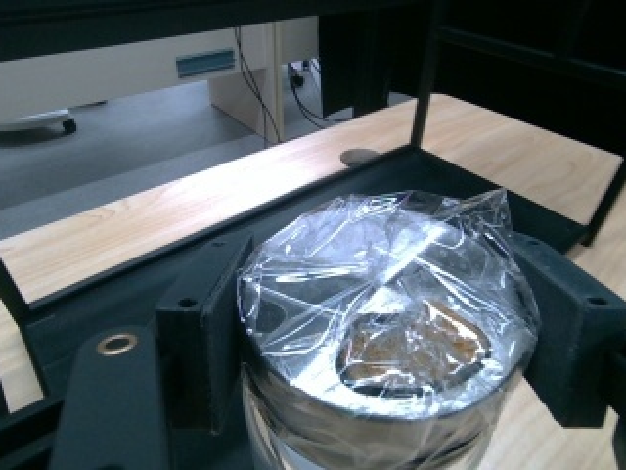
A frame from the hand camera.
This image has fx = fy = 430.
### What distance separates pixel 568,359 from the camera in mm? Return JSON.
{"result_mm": 72}

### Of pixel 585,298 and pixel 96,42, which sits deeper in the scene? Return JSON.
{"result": "pixel 96,42"}

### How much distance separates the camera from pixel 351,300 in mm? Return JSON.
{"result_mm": 79}

